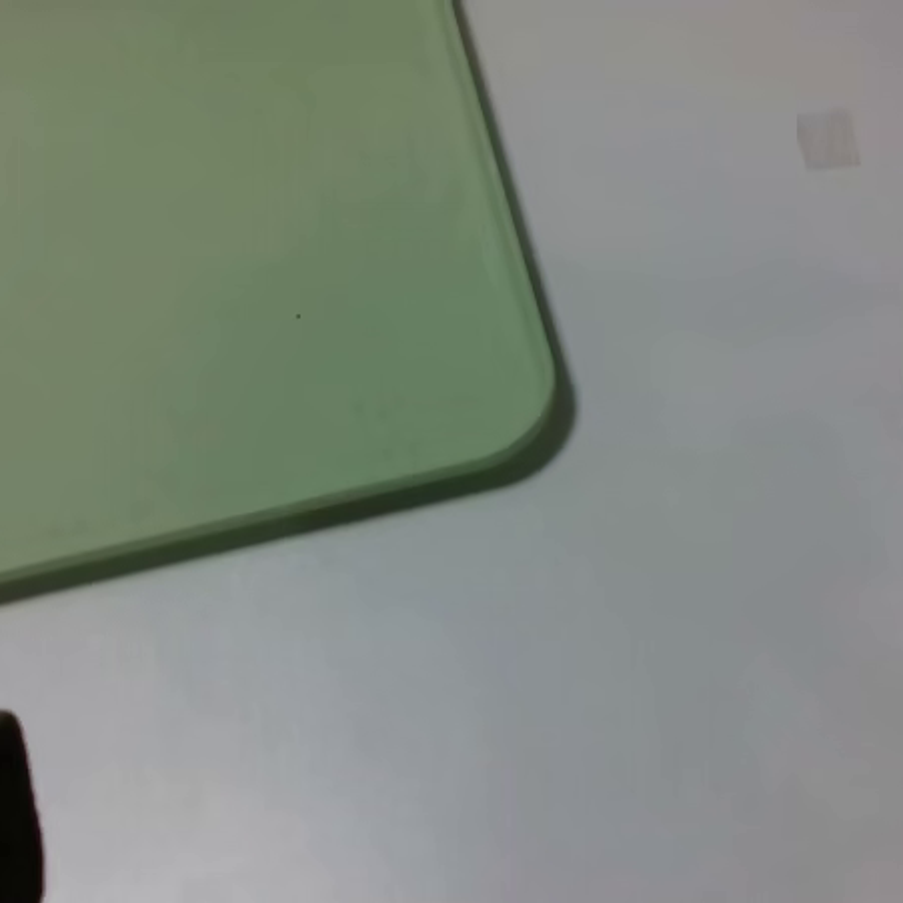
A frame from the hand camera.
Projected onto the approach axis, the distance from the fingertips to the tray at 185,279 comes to 0.34 metres.
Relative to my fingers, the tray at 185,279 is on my left.
